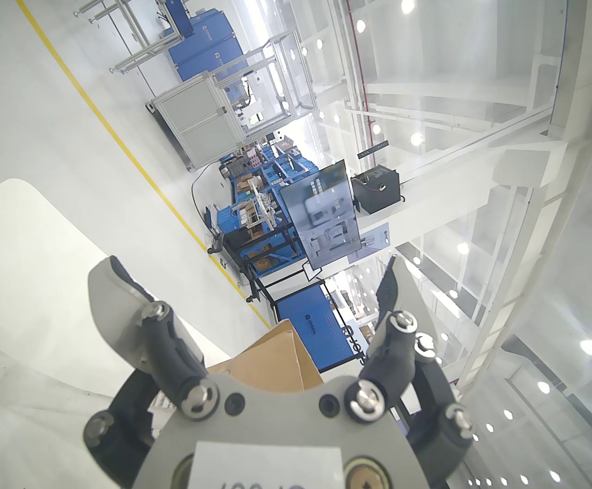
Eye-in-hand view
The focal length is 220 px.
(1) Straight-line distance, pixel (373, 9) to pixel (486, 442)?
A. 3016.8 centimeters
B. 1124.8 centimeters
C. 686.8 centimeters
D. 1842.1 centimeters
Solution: D. 1842.1 centimeters
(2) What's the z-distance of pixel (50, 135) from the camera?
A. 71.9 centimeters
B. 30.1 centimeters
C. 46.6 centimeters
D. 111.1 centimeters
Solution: D. 111.1 centimeters
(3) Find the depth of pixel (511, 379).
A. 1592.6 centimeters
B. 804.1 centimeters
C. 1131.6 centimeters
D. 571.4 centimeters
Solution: B. 804.1 centimeters
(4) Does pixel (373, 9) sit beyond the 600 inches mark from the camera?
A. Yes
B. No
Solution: B. No
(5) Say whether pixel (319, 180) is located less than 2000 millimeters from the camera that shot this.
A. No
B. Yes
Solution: A. No
